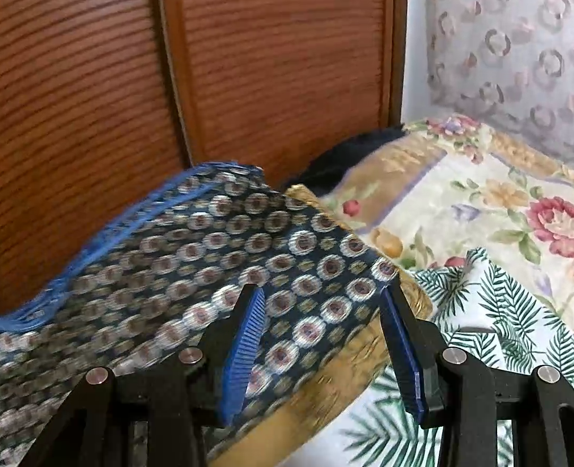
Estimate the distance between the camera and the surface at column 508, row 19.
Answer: 1176mm
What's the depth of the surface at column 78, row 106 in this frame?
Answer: 535mm
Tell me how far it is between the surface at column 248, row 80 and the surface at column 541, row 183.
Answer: 873mm
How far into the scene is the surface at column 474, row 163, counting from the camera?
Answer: 834mm
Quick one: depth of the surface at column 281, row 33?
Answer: 721mm
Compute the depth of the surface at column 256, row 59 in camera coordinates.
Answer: 722mm
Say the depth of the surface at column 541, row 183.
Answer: 759mm
